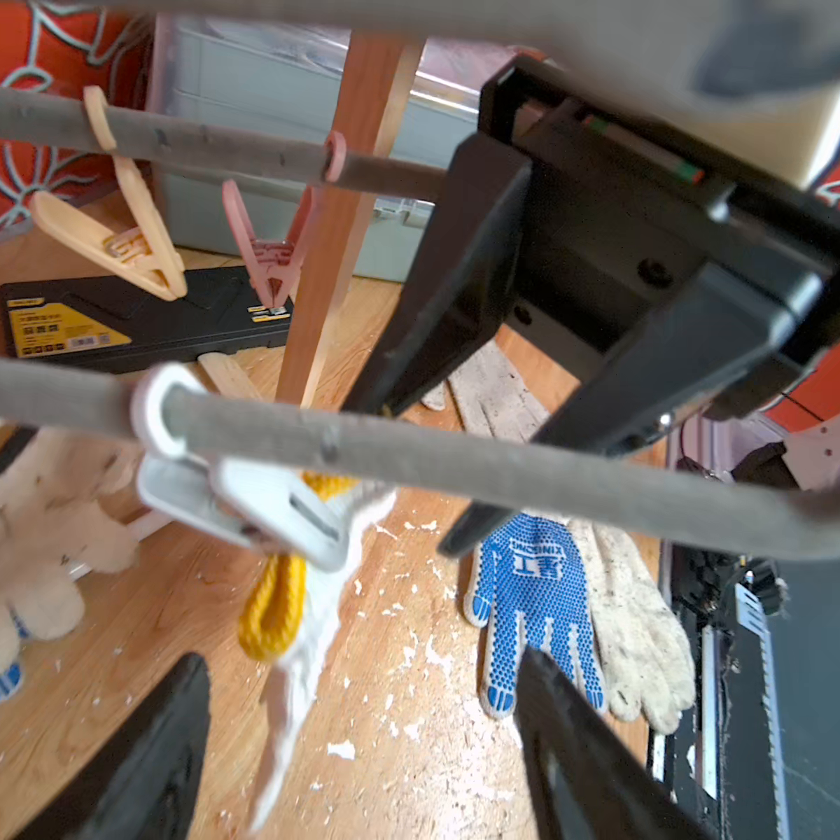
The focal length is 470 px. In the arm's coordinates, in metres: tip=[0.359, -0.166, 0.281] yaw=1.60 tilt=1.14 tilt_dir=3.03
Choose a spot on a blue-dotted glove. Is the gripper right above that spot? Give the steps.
Blue-dotted glove: pixel (526, 599)
Spot straight below the gripper: (234, 753)
Offset right in the image ≈ 0.235 m
Offset up in the image ≈ 0.107 m
Image right, in the arm's axes = (cos(yaw), sin(yaw)) = (cos(1.60), sin(1.60)) = (-0.029, 1.000)
Image up, in the arm's axes = (-sin(yaw), cos(yaw)) = (-1.000, -0.029)
Move = offset right × image right + offset up × image up = 0.235 × (-0.029, 1.000) + 0.107 × (-1.000, -0.029) = (-0.114, 0.232) m
Target = tip + move = (0.359, -0.166) + (-0.114, 0.232) = (0.245, 0.066) m
Distance to move = √((-0.114)² + 0.232²) = 0.258 m
Lined up (within 0.02 m)? 0.258 ≥ 0.02, so no
